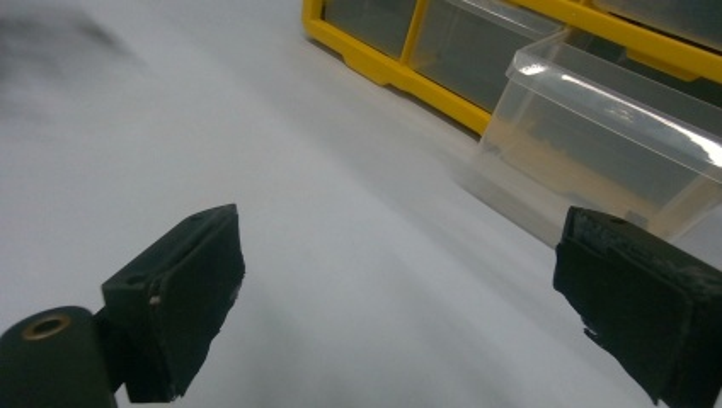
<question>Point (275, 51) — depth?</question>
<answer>Point (275, 51) sits about 15 inches away.</answer>
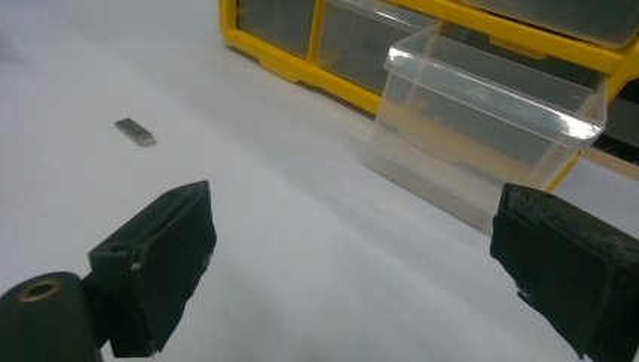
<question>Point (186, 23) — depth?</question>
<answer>Point (186, 23) sits about 18 inches away.</answer>
